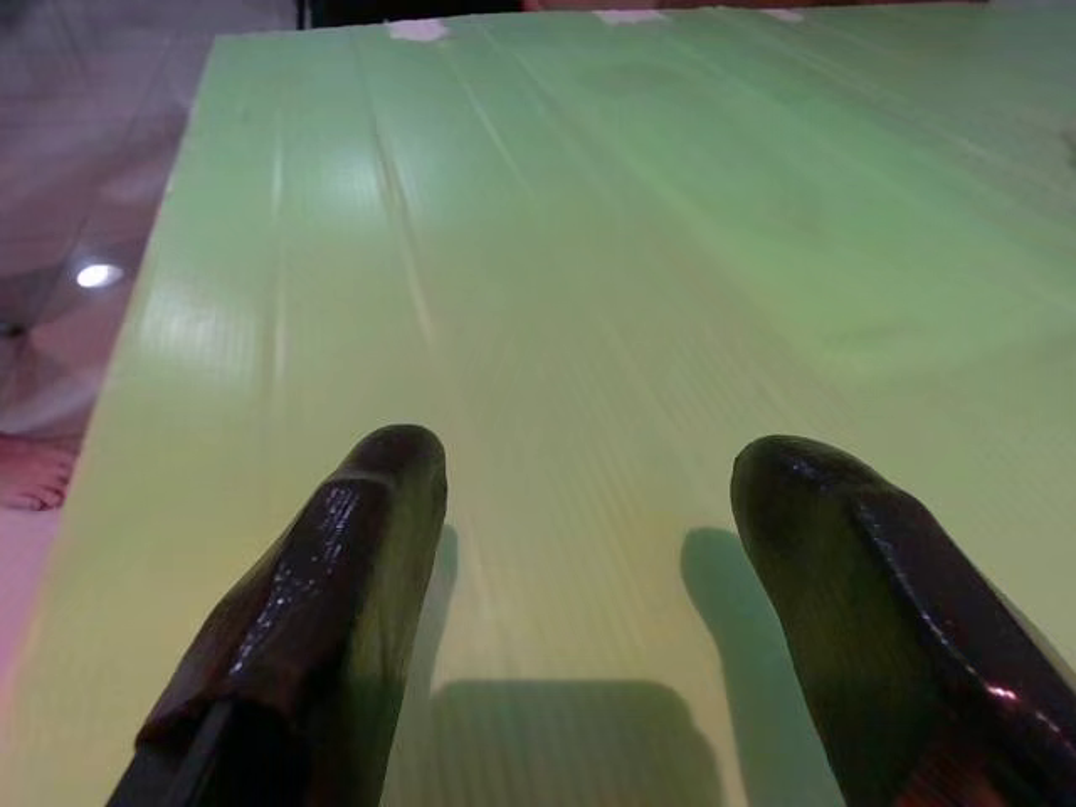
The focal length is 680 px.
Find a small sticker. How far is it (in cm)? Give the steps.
Pixel: (406, 29)
Edge pixels: (389, 30), (448, 30)
Apparent span = 448 − 389 = 59 px
Real span ≈ 3.8 cm
Depth = focal length × real span ÷ apparent span = 680 × 3.8 ÷ 59 = 43.8 cm
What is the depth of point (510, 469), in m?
0.153
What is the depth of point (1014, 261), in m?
0.235
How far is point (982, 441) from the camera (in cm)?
16.5
